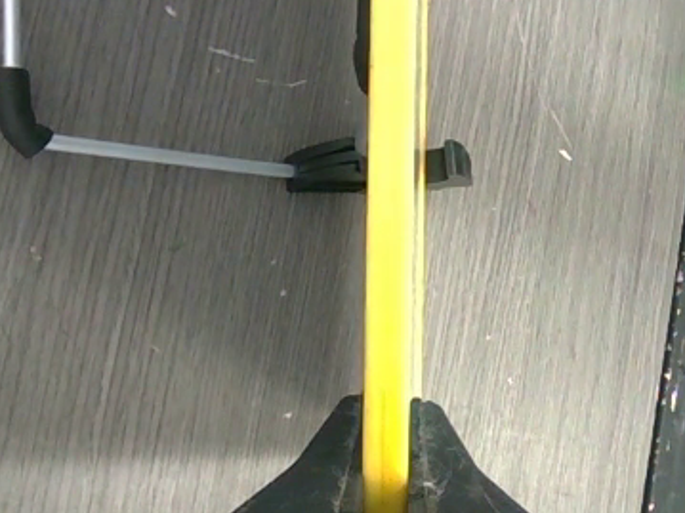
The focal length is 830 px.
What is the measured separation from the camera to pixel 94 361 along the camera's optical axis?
26.4 centimetres

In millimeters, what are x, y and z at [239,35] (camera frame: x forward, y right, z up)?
(299, -36, 77)

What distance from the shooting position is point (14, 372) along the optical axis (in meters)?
0.251

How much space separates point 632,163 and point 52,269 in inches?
11.33

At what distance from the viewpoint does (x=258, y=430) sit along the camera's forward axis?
0.961 ft

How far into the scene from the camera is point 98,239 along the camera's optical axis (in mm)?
268

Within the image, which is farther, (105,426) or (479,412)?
(479,412)

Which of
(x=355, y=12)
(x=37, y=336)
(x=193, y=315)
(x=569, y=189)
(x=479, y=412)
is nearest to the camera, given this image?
(x=37, y=336)

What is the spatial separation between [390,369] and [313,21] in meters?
0.237

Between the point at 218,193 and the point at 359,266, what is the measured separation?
6.3 cm

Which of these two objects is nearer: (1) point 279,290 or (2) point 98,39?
(2) point 98,39

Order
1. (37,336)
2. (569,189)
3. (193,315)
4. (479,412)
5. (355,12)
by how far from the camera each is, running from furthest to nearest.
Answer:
1. (569,189)
2. (479,412)
3. (355,12)
4. (193,315)
5. (37,336)

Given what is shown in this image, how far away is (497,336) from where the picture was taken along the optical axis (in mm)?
358

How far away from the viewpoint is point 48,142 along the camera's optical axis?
0.851 ft

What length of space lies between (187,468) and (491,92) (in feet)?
0.669

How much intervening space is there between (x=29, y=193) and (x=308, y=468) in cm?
18.3

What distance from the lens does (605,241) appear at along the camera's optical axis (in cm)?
40.0

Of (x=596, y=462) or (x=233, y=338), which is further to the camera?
(x=596, y=462)

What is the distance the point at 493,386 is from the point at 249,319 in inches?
4.78

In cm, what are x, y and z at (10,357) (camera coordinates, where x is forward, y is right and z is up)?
(25.1, -9.9, -3.1)

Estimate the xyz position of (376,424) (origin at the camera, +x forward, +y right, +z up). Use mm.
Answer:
(103, 4, -21)

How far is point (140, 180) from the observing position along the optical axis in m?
0.277

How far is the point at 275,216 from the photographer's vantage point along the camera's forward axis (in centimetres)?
30.2
